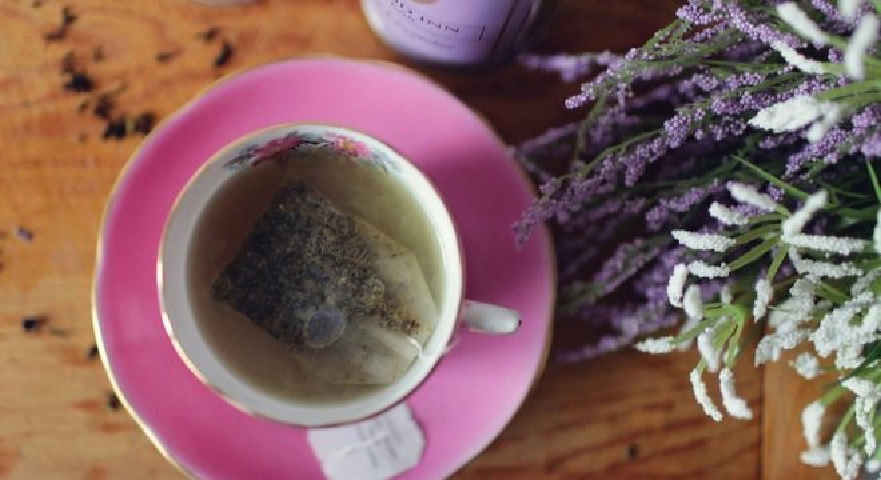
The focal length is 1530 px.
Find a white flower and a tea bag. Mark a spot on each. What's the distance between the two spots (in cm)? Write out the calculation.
White flower: at (790, 114), depth ~ 37.0 cm
Tea bag: at (330, 290), depth ~ 48.2 cm
Offset across the image ~ 12.8 cm
Depth offset = 48.2 - 37.0 = 11.2 cm
Straight-line distance = sqrt(offset across the image**2 + depth offset**2) = sqrt(12.8**2 + 11.2**2) = 17.0 cm
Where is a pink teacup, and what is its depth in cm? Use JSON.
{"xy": [184, 298], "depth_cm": 46.7}
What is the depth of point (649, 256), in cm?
48.3
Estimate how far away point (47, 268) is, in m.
0.497
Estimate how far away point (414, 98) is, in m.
0.488
